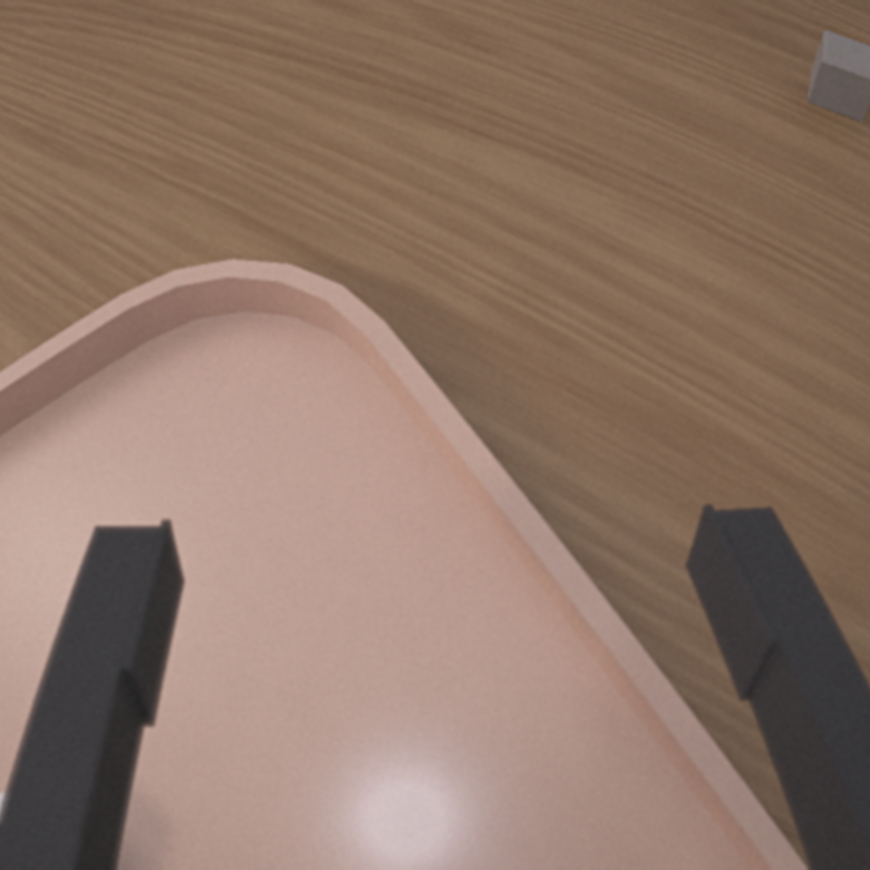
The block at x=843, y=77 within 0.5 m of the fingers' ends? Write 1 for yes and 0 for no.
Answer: 1
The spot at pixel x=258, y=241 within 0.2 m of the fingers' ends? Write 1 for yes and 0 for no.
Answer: 1
